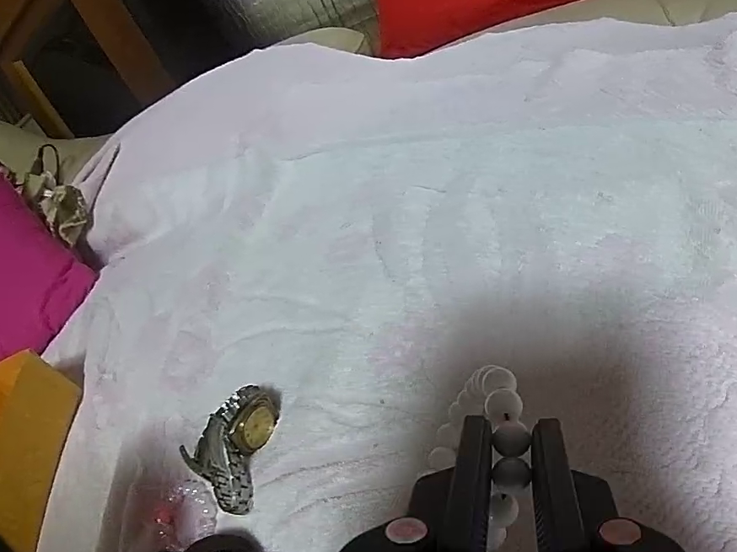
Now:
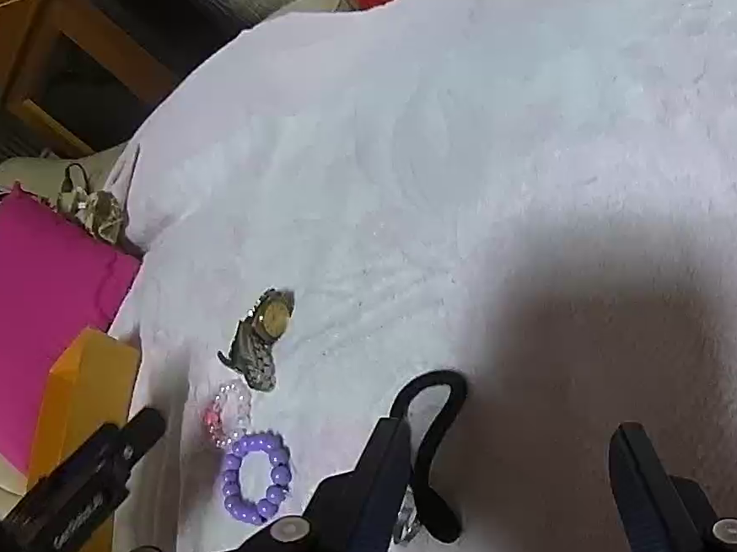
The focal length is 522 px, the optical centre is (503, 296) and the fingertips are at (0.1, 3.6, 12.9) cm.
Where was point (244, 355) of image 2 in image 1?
[215, 462]
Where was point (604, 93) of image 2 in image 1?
[701, 245]
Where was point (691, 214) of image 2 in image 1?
out of view
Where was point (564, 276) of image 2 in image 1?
[651, 471]
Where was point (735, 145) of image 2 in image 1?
out of view
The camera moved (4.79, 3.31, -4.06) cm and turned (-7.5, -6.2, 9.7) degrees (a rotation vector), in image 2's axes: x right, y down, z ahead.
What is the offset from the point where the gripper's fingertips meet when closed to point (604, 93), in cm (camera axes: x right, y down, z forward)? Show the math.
Same point in image 1: (701, 245)
Lens distortion: large, but it mostly cancels out here
Without the rotation = (701, 245) rotated by (7.5, 6.2, -9.7) degrees = (756, 130)
Parallax in x = 756 − 604 = 152 px
Pixels from centre = 756 − 503 = 253 px
Depth = (focal length × move right − pixels from centre × move ahead) ÷ parallax = (522 × 4.79 − 253 × (-4.06)) ÷ 152 = (2500.38 − (-1027.18)) ÷ 152 = 3527.56 ÷ 152 = 23.2 cm
Right of the camera ≈ 4.8 cm
Down from the camera ≈ -9.7 cm
From the fingertips = (right, down, depth) − fingertips = (4.8, -9.7, 23.2) − (0.1, 3.6, 12.9) = (4.7, -13.3, 10.3) cm
Between the fingers? no
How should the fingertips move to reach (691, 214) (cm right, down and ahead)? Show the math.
Same point in image 1: out of view, so can't triangulate
Estimated depth ≈ 17.8 cm
Right of the camera ≈ 6.8 cm
Down from the camera ≈ -3.0 cm
From the fingertips = (right, down, depth) − fingertips = (6.8, -3.0, 17.8) − (0.1, 3.6, 12.9) = (6.7, -6.6, 4.9) cm
Between the fingers? no
